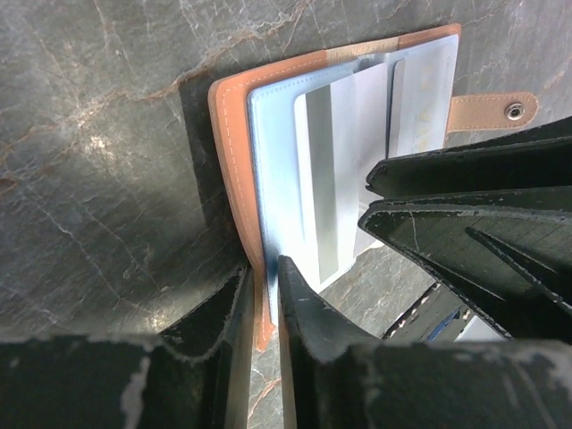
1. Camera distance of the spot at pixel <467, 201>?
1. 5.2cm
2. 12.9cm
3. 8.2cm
2. 12.9cm
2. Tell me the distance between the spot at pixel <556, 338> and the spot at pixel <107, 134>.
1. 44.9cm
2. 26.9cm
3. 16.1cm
3. 16.1cm
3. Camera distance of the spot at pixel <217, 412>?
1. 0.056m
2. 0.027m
1. 0.056m
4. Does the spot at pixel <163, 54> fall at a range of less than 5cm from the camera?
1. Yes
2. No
2. No
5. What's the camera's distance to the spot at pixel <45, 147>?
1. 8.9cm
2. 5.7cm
1. 8.9cm
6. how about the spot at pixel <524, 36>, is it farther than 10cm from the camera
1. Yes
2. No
1. Yes
